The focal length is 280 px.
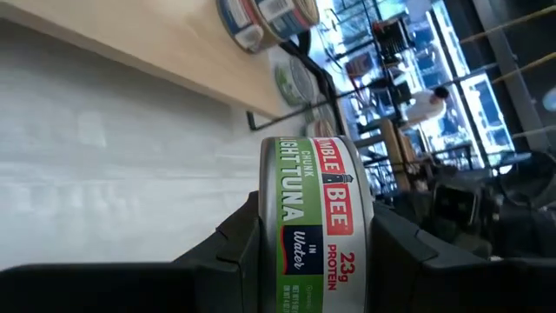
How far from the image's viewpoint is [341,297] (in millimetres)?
80

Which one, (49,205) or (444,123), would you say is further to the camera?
(444,123)

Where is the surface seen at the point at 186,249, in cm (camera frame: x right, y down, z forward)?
(-8.0, 7.7, 23.9)

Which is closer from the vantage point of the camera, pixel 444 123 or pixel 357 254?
pixel 357 254

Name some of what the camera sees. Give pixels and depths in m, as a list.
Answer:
- green-labelled tuna can (317, 209): 0.084 m
- labelled side wall (303, 260): 0.079 m

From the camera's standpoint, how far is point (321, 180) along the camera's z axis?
9.0 centimetres

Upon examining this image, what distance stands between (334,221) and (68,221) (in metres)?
0.17

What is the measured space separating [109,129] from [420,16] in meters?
4.34

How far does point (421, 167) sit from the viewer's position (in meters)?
1.72

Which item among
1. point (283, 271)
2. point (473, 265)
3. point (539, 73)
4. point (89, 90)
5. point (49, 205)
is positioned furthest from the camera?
point (539, 73)

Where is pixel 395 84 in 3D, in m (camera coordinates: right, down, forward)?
(1.448, -0.939, 3.525)

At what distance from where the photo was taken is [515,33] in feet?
10.87

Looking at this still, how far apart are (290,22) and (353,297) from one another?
0.929ft

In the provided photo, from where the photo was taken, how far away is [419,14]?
3.63 metres

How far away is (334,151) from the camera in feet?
0.33

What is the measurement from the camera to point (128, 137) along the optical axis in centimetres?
22.3

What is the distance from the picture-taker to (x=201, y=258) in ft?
0.20

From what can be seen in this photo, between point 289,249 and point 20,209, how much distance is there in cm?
16.4
